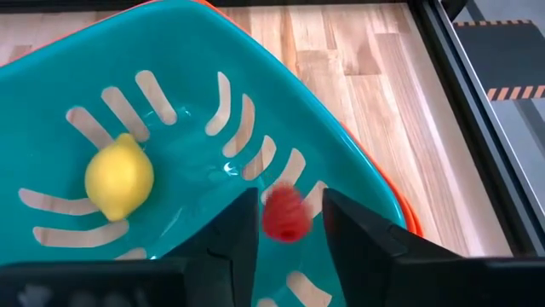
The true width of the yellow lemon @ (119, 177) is 2 inches.
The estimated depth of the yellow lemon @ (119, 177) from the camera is 7 inches.
